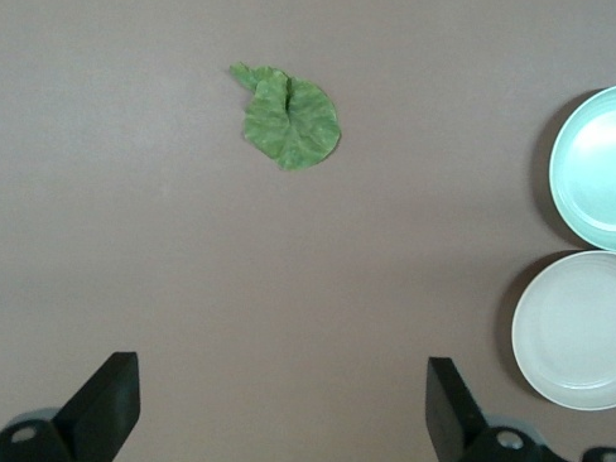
Looking at the picture, what's the actual width of the lettuce, in centimetres? -> It's about 10.7 cm across.
